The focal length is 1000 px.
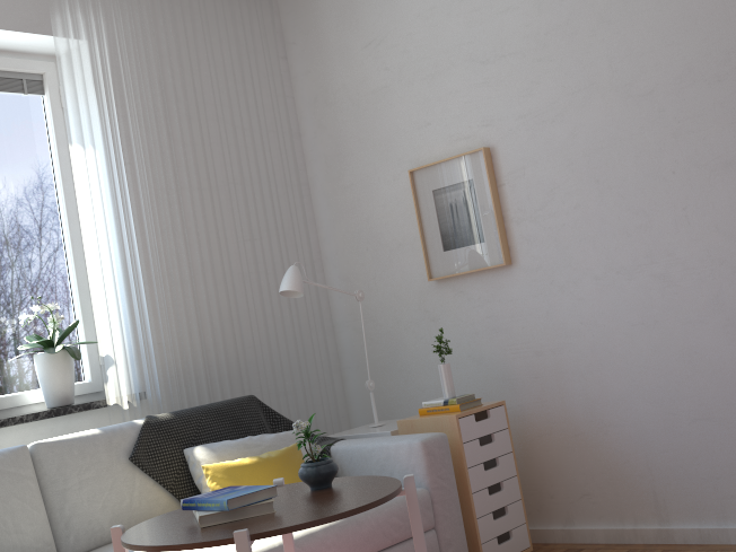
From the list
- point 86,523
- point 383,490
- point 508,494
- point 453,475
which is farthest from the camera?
point 508,494

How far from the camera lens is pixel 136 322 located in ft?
13.4

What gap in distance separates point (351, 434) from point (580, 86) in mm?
1748

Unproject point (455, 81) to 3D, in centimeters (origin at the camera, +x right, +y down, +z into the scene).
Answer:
(39, -87, 448)

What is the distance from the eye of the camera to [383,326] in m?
4.86

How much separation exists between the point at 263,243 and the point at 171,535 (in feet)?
9.01

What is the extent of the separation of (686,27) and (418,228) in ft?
4.97

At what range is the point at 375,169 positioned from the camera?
482 centimetres

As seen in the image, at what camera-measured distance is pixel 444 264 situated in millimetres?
4538

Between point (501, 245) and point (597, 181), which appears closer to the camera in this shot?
point (597, 181)

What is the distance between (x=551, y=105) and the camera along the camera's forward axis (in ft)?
13.7

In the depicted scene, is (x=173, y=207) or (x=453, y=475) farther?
(x=173, y=207)

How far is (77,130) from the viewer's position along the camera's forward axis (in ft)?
13.3

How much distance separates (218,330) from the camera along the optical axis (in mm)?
4418

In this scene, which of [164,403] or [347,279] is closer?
[164,403]

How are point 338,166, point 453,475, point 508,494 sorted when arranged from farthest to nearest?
1. point 338,166
2. point 508,494
3. point 453,475

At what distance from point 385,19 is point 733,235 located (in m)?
1.94

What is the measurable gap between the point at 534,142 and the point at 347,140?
107 cm

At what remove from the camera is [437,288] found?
15.2 feet

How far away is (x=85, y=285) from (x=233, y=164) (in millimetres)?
888

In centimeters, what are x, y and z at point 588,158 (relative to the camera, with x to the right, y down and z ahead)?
(90, -48, 407)

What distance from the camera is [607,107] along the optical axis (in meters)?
4.00

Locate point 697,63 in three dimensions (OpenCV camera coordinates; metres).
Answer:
(1.24, -0.80, 3.75)
